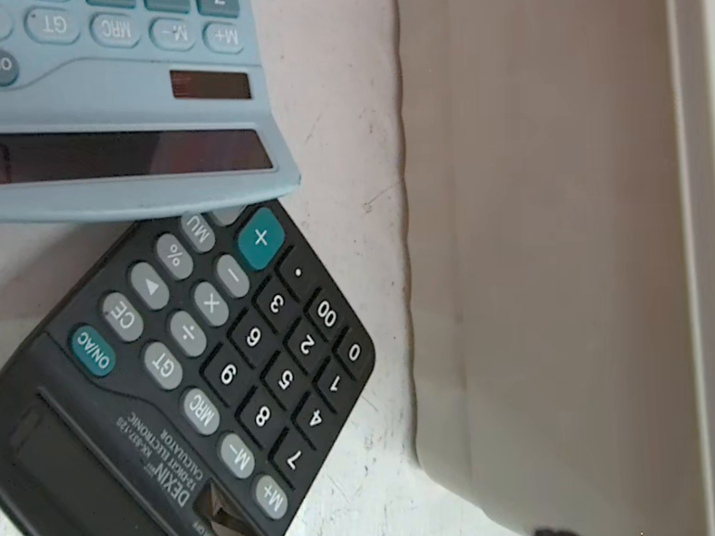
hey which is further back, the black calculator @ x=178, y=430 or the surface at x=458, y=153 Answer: The surface at x=458, y=153
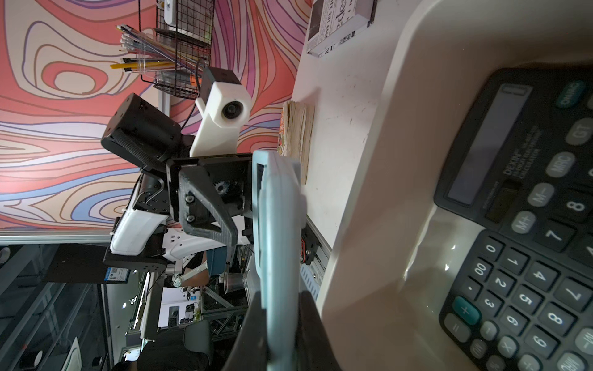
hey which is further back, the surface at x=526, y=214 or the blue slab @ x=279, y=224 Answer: The surface at x=526, y=214
